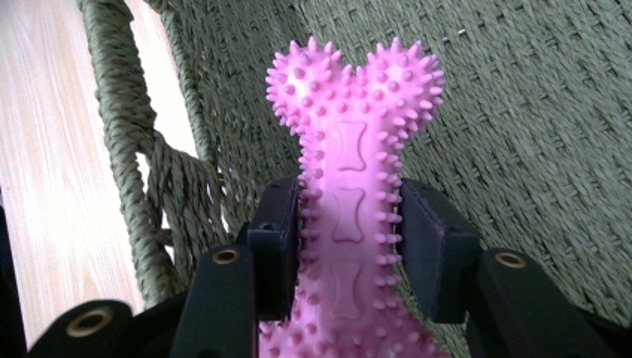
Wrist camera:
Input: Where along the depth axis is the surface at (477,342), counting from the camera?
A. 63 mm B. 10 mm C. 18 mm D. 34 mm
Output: A
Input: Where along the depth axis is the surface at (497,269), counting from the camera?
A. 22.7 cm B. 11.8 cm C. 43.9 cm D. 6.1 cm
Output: D
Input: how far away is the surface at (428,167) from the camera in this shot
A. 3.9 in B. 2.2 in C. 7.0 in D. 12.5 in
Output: C
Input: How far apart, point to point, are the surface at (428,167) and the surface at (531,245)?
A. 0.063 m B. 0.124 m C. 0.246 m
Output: A
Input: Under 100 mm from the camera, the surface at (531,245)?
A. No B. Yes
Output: A
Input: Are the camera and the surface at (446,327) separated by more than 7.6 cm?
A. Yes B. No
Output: A
